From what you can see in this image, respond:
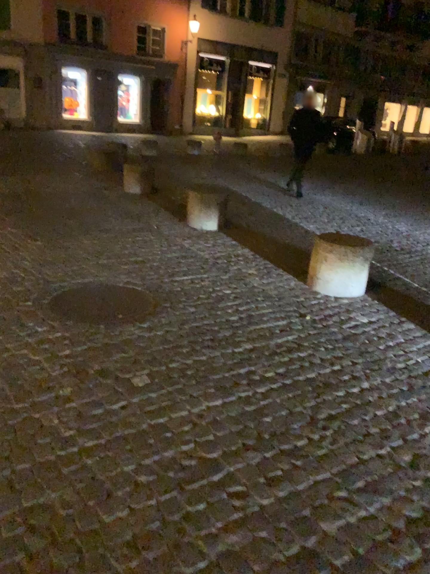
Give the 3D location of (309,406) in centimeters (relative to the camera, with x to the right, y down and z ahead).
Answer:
(48, 63, 242)

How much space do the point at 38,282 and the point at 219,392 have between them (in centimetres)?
188

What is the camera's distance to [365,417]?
2.37 metres

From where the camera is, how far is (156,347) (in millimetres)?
2832

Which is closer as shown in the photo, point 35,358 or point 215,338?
point 35,358

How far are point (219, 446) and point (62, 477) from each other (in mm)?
646

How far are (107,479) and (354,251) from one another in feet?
8.95

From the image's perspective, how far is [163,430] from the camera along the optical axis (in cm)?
212

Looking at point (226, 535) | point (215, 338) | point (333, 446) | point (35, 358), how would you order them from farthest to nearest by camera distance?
point (215, 338) → point (35, 358) → point (333, 446) → point (226, 535)

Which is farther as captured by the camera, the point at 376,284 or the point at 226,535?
the point at 376,284

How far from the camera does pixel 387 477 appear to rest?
1.97 meters

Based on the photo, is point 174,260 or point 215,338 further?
point 174,260

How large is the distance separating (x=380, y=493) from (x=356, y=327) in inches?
64.5

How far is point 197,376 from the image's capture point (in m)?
2.57

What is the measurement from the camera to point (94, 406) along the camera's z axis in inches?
88.4

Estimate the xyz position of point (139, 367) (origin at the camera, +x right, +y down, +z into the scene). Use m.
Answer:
(-0.41, 0.47, 2.60)

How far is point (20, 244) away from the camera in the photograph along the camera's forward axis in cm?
444

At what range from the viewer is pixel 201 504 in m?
1.74

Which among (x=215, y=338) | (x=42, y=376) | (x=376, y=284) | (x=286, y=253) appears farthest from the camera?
(x=286, y=253)

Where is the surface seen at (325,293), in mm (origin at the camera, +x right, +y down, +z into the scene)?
(913, 107, 3939)

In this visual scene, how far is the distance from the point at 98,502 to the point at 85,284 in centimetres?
216

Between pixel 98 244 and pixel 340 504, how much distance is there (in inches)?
138

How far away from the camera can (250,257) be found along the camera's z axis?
479cm
